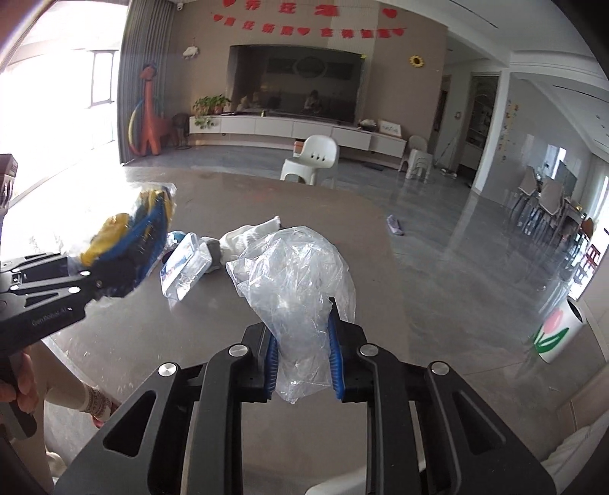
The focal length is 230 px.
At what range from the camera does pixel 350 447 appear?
170 mm

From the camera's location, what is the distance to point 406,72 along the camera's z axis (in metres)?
2.111

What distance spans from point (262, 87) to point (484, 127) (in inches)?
171.38

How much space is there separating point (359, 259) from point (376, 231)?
0.446 feet

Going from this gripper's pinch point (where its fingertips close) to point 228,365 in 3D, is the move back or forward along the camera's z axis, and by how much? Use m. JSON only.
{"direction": "back", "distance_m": 0.060}

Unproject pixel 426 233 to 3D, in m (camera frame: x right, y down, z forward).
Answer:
(0.862, -0.123, 1.490)

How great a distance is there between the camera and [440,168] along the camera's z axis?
12.114 ft

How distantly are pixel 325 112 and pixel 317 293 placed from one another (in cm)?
293.1

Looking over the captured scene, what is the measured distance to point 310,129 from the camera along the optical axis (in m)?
2.504

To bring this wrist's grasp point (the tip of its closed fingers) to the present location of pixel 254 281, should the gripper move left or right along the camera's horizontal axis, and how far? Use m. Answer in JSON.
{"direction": "left", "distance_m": 0.026}

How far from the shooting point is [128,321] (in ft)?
0.810

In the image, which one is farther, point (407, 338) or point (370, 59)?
point (370, 59)

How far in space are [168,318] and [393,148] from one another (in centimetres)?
295.8

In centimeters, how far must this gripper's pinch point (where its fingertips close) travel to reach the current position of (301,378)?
3.9

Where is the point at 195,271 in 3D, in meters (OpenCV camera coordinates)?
(-0.139, 0.026, 0.276)

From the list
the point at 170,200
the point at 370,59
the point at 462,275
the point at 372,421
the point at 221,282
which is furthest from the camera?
the point at 370,59

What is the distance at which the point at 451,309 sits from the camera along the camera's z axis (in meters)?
0.909

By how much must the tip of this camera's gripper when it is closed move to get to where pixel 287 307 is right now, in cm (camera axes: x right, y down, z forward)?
(-0.8, -1.1, -2.7)

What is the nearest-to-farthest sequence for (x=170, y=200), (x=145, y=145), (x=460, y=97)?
(x=170, y=200) < (x=145, y=145) < (x=460, y=97)

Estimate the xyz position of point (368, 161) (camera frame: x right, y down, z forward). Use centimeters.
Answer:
(82.6, -114.2, 277.8)

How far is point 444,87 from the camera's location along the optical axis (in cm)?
320.4

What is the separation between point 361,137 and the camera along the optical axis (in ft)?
8.131

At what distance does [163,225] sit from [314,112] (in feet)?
9.351

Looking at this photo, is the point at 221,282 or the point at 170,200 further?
the point at 221,282

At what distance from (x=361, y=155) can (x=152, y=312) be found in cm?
293.5

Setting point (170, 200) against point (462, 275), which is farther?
point (462, 275)

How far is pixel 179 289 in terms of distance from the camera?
0.913 ft
